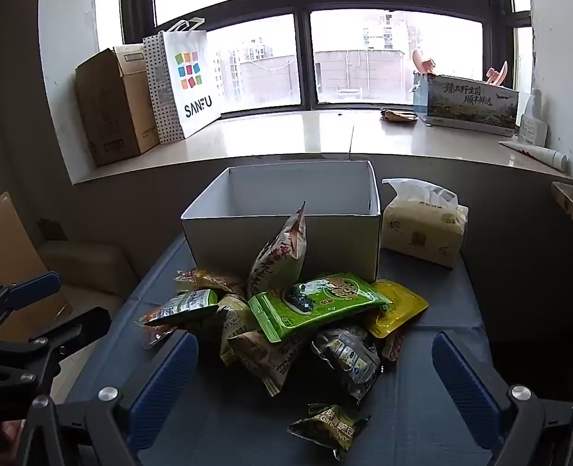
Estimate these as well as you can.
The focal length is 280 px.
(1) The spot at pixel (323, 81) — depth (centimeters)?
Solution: approx. 98.1 centimeters
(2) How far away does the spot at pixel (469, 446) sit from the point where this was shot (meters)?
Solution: approx. 0.183 meters
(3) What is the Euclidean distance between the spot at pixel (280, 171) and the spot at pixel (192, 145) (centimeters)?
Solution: approx. 38.0 centimeters
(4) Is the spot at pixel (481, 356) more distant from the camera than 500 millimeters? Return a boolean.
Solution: false
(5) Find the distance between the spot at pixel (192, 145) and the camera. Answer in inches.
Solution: approx. 30.9 inches
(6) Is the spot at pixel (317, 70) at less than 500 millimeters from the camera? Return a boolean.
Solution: false
